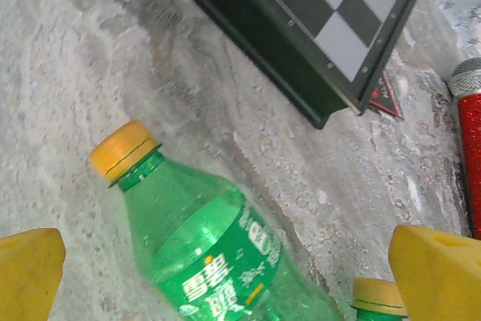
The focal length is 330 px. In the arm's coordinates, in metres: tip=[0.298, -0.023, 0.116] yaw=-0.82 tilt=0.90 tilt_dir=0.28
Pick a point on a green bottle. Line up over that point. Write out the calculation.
Green bottle: at (207, 250)
Going straight down, the gripper lands at: (162, 240)
Offset right in the picture ~ 0.016 m
Offset up in the picture ~ -0.004 m
Picture right, in the arm's axes = (cos(yaw), sin(yaw)) = (cos(-0.82), sin(-0.82)) = (0.682, -0.731)
Picture up, in the arm's axes = (-sin(yaw), cos(yaw)) = (0.731, 0.682)
Move = offset right * picture right + offset up * picture up = 0.016 * (0.682, -0.731) + (-0.004) * (0.731, 0.682) = (0.008, -0.014) m
New position = tip + move = (0.298, -0.023) + (0.008, -0.014) = (0.306, -0.037) m
Distance to move = sqrt(0.008**2 + (-0.014)**2) = 0.016 m
Lined up before the move (within 0.02 m)? 0.016 < 0.02, so yes
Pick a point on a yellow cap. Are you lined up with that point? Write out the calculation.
Yellow cap: at (122, 150)
Going straight down, the gripper lands at: (162, 240)
Offset right in the picture ~ -0.020 m
Offset up in the picture ~ 0.038 m
Picture right, in the arm's axes = (cos(yaw), sin(yaw)) = (cos(-0.82), sin(-0.82)) = (0.682, -0.731)
Picture up, in the arm's axes = (-sin(yaw), cos(yaw)) = (0.731, 0.682)
Move = offset right * picture right + offset up * picture up = -0.020 * (0.682, -0.731) + 0.038 * (0.731, 0.682) = (0.014, 0.041) m
New position = tip + move = (0.298, -0.023) + (0.014, 0.041) = (0.312, 0.018) m
Distance to move = sqrt(0.014**2 + 0.041**2) = 0.043 m
Lined up (within 0.02 m)? 0.043 >= 0.02, so no
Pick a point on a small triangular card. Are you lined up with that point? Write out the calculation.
Small triangular card: at (384, 100)
Going straight down, the gripper lands at: (162, 240)
Offset right in the picture ~ 0.217 m
Offset up in the picture ~ 0.119 m
Picture right, in the arm's axes = (cos(yaw), sin(yaw)) = (cos(-0.82), sin(-0.82)) = (0.682, -0.731)
Picture up, in the arm's axes = (-sin(yaw), cos(yaw)) = (0.731, 0.682)
Move = offset right * picture right + offset up * picture up = 0.217 * (0.682, -0.731) + 0.119 * (0.731, 0.682) = (0.235, -0.077) m
New position = tip + move = (0.298, -0.023) + (0.235, -0.077) = (0.533, -0.100) m
Distance to move = sqrt(0.235**2 + (-0.077)**2) = 0.247 m
Lined up (within 0.02 m)? 0.247 >= 0.02, so no
